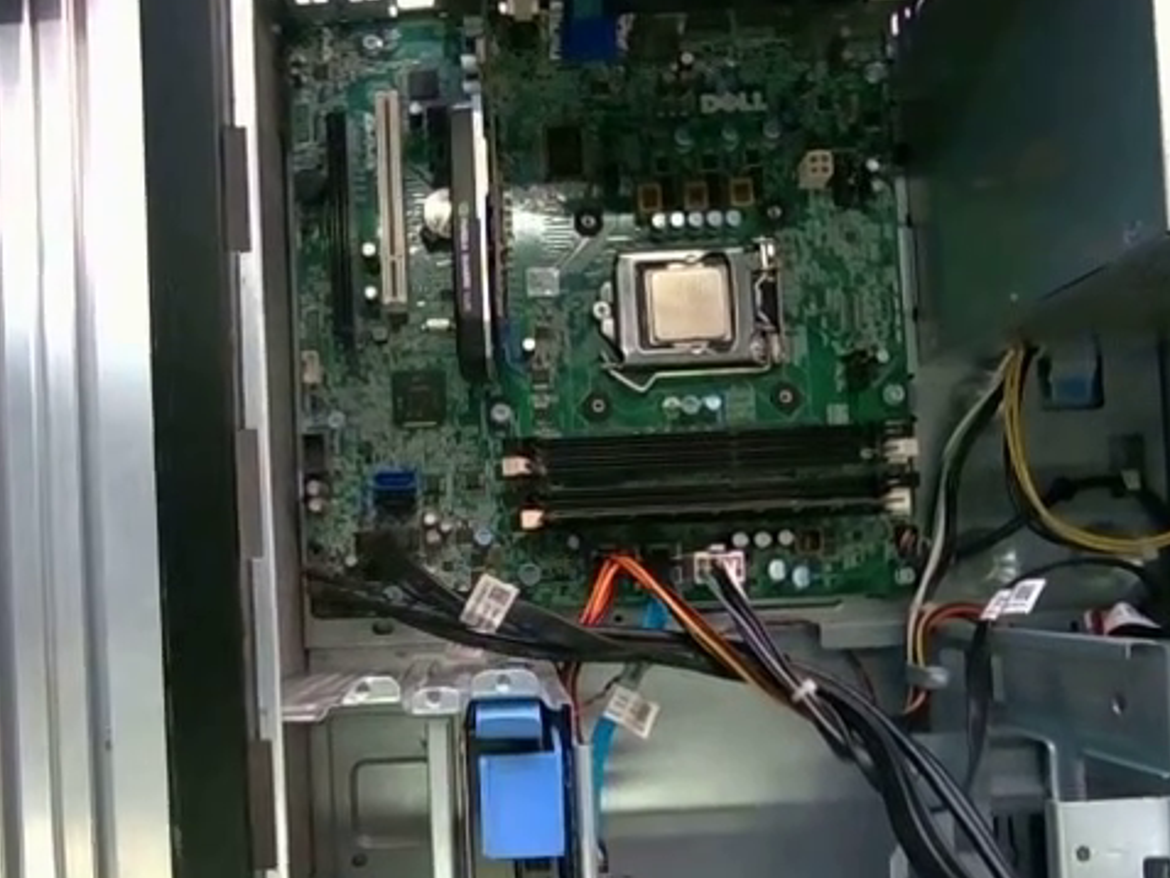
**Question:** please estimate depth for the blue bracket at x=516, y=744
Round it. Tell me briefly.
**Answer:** Approximately 25 cm.

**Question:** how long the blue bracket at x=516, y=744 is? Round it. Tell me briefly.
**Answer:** It's about 4 cm long.

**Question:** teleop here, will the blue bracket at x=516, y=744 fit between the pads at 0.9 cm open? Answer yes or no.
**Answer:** No

